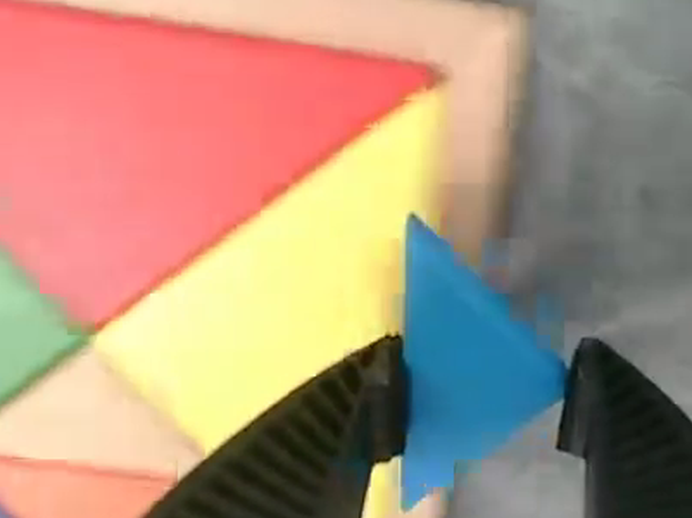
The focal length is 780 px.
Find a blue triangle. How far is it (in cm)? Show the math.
Location: (482, 368)
Edges: (405, 363), (562, 365)
Apparent span = √((562 − 405)² + (365 − 363)²) = 157 px
Actual span ≈ 2.4 cm
Distance = focal length × actual span / apparent span = 780 × 2.4 / 157 = 11.9 cm
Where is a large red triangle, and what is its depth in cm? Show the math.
Location: (106, 144)
Edges: (124, 306), (168, 26)
Apparent span = √((168 − 124)² + (306 − 26)²) = 283 px
Actual span ≈ 4.4 cm
Distance = focal length × actual span / apparent span = 780 × 4.4 / 283 = 12.1 cm
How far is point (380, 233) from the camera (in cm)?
12.0
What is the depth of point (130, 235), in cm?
12.0
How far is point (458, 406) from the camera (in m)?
0.120
